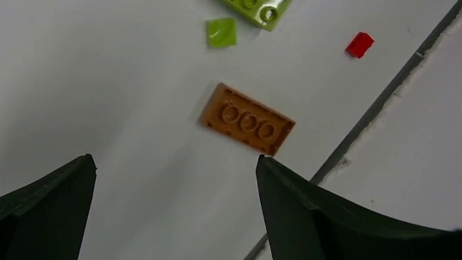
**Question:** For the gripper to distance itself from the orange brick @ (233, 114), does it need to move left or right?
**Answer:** left

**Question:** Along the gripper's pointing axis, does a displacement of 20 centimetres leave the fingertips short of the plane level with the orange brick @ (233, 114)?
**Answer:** No

